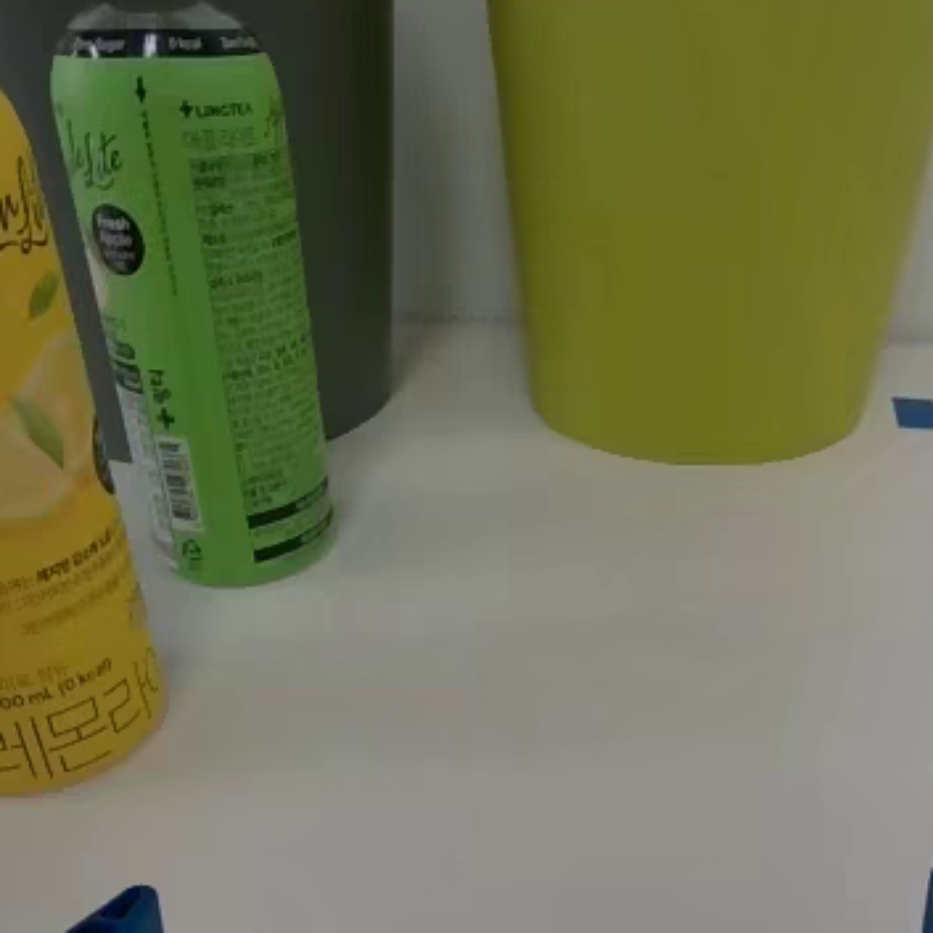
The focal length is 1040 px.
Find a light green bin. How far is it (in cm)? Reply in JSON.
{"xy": [720, 77], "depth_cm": 34.8}
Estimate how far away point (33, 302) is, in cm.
21.8
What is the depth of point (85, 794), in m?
0.27
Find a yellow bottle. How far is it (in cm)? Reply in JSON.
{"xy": [33, 635], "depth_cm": 24.3}
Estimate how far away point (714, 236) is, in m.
0.38
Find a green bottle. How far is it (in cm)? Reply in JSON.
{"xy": [178, 159], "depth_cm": 27.9}
